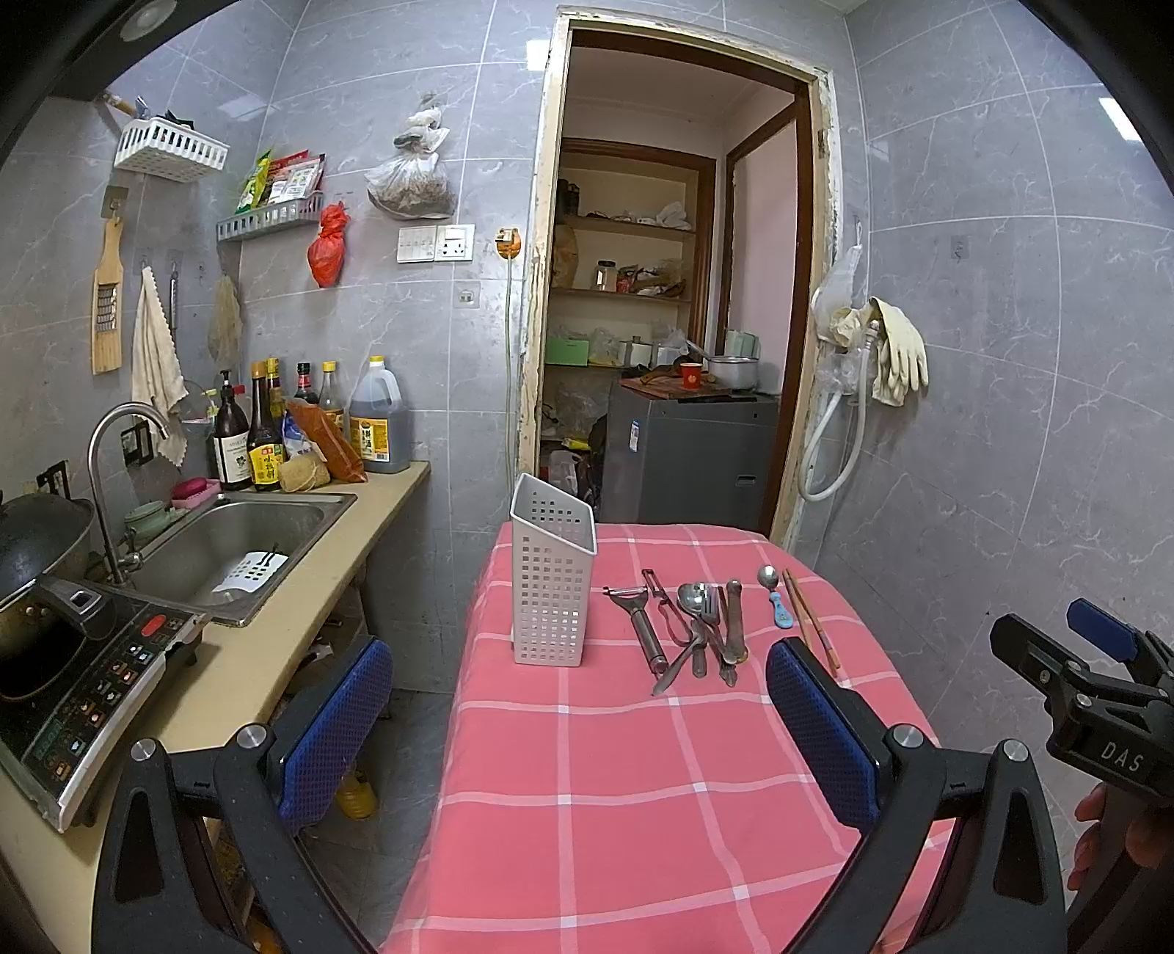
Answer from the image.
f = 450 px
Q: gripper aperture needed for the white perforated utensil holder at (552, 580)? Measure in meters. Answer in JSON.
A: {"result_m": 0.072}
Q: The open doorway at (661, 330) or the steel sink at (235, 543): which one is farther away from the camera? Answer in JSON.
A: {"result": "open doorway"}
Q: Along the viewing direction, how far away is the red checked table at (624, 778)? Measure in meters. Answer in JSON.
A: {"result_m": 0.304}
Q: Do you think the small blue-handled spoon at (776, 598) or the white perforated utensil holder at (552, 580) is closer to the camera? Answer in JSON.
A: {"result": "white perforated utensil holder"}
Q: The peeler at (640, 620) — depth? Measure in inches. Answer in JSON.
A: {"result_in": 20.1}
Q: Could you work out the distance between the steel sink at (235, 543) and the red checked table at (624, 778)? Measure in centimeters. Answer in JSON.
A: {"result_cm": 85.4}
